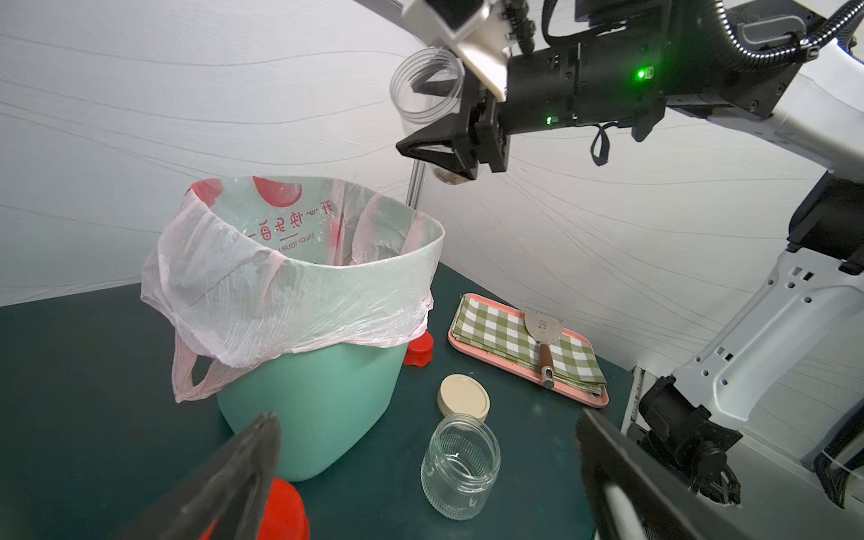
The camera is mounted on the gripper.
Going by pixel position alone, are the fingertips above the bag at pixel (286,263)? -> No.
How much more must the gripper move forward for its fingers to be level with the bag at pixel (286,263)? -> 119 mm.
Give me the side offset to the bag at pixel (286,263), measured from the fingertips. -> 95 mm to the left.
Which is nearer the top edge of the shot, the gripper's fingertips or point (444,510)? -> The gripper's fingertips.
